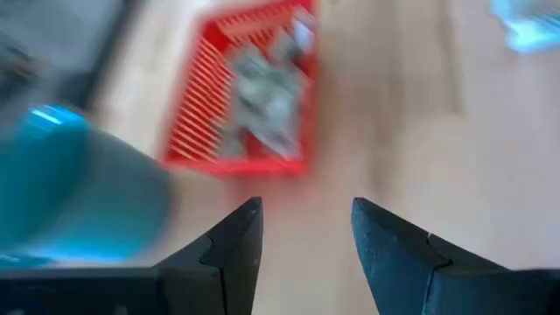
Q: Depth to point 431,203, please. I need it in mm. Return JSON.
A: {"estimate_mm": 187}
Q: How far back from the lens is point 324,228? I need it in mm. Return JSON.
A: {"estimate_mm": 204}
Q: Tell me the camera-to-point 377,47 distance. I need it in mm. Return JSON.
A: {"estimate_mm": 251}
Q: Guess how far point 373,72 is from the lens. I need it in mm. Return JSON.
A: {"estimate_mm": 242}
